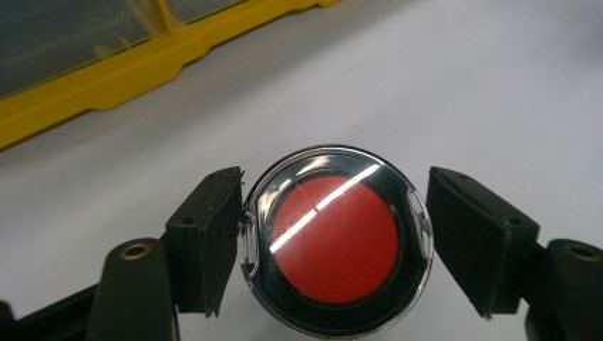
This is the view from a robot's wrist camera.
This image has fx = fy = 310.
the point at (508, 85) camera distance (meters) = 0.234
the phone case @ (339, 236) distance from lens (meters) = not visible
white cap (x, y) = not visible
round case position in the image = (334, 240)
